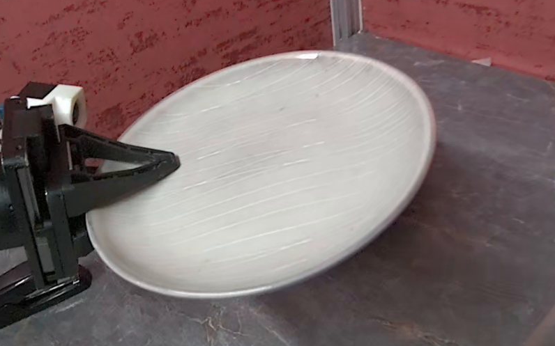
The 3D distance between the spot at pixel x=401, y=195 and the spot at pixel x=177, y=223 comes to 5.1 inches.
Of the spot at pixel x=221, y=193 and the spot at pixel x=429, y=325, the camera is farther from the spot at pixel x=429, y=325.
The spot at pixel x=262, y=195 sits 11.1 inches from the camera.
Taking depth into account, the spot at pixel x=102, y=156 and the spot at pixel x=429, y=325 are 10.1 inches apart.
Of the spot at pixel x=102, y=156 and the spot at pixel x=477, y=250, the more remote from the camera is the spot at pixel x=477, y=250.
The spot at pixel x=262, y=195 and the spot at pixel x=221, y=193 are 1.1 inches apart.
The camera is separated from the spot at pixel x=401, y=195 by 8.8 inches.
